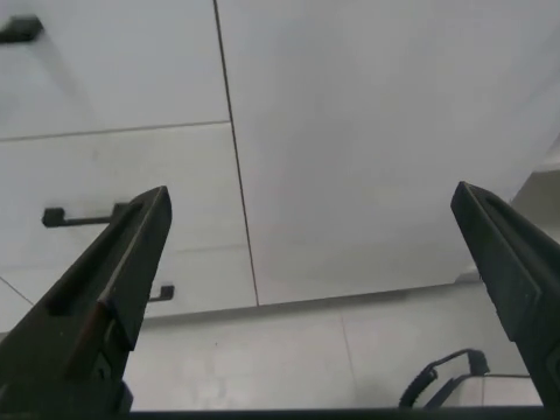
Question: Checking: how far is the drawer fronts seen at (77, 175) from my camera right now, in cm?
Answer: roughly 41.6 centimetres

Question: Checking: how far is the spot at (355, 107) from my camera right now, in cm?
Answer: roughly 38.8 centimetres

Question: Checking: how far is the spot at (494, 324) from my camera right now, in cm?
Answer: roughly 77.8 centimetres

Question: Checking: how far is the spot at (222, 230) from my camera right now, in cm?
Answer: roughly 51.9 centimetres

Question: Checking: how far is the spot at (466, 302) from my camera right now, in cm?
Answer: roughly 80.7 centimetres

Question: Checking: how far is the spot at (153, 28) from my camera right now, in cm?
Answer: roughly 30.5 centimetres

